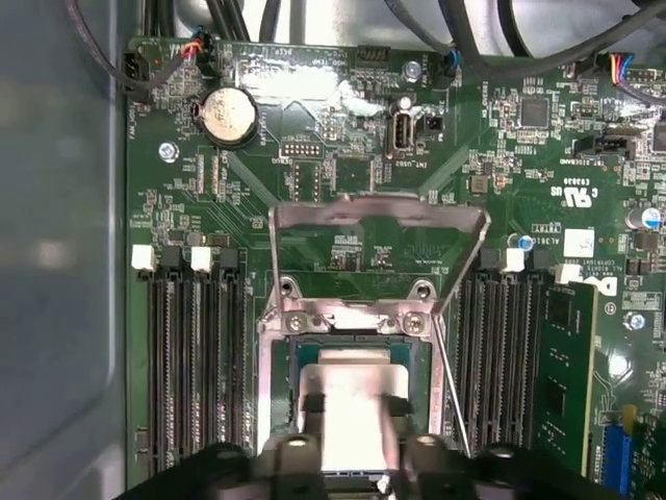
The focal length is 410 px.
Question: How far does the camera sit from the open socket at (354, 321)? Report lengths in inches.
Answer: 6.5

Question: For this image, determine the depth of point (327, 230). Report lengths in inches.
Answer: 6.5

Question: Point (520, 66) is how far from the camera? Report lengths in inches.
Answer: 6.4

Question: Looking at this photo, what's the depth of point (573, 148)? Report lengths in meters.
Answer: 0.172

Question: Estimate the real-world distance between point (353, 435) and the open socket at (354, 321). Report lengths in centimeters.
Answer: 4.2

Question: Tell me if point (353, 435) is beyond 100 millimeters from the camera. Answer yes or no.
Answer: yes

